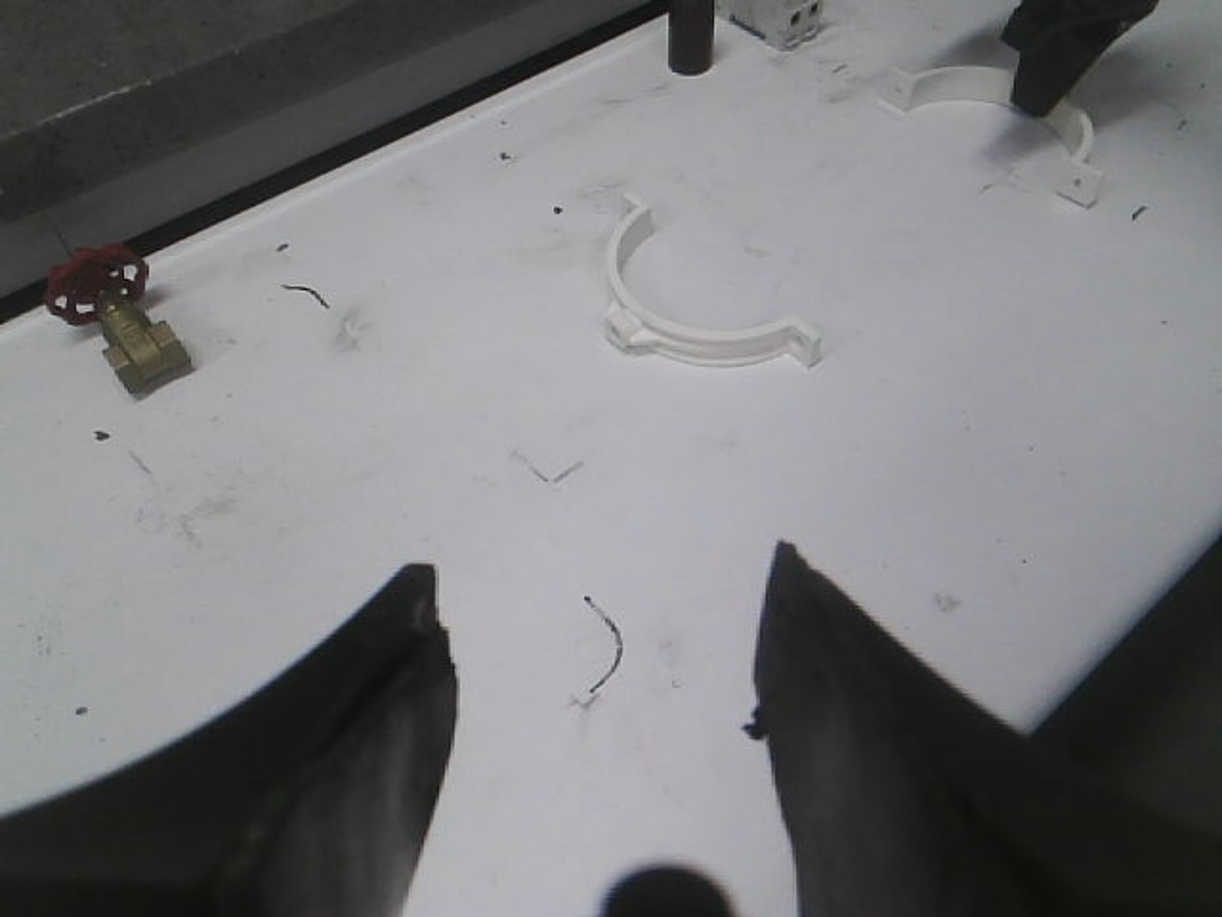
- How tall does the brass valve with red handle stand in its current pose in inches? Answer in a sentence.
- The brass valve with red handle rises 1.8 in from the work surface.
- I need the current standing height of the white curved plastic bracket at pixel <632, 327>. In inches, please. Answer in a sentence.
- The white curved plastic bracket at pixel <632, 327> rises 0.7 in from the work surface.
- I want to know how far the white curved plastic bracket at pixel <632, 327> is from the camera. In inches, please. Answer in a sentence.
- The range from the camera to the white curved plastic bracket at pixel <632, 327> is 18.6 in.
